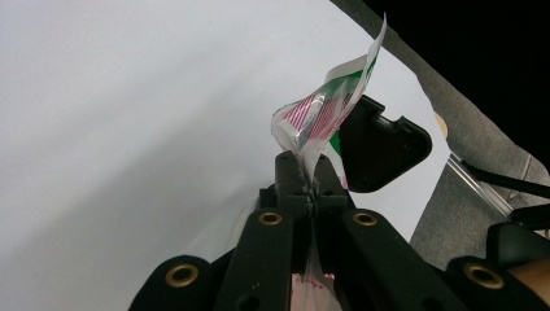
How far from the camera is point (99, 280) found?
0.726 feet

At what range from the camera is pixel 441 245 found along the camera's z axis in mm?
1097

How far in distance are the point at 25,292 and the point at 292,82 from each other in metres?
0.312

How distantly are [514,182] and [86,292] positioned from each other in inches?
55.61

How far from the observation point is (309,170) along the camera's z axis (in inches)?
4.13

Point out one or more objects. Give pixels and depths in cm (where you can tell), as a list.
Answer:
- bag [323,110]
- white sheet [130,128]: 26.8 cm

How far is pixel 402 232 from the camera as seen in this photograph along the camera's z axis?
322mm

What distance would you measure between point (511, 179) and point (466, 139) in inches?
10.43

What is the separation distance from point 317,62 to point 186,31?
16.5 centimetres

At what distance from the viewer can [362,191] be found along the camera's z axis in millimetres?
206

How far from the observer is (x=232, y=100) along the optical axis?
0.312 metres

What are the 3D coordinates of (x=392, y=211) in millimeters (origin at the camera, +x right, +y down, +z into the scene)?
(137, 66, 327)

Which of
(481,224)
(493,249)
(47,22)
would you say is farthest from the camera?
(481,224)

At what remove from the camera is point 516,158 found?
1384mm

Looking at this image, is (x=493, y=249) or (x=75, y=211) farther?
(x=493, y=249)

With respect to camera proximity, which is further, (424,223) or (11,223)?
(424,223)

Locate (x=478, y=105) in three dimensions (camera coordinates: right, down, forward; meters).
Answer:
(0.880, -0.217, 1.210)

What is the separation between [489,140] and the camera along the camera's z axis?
1.367m
